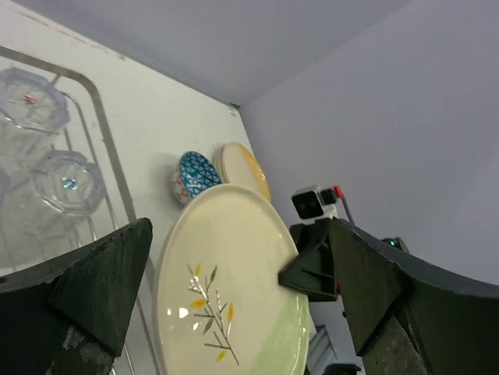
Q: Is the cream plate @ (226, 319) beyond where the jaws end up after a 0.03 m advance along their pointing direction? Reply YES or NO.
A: NO
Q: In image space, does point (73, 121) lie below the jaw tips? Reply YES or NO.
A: NO
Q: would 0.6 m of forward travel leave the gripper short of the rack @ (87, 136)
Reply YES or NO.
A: NO
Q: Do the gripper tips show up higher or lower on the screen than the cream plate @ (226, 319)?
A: higher
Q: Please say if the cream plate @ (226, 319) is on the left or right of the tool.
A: left
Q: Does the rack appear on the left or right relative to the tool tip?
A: left
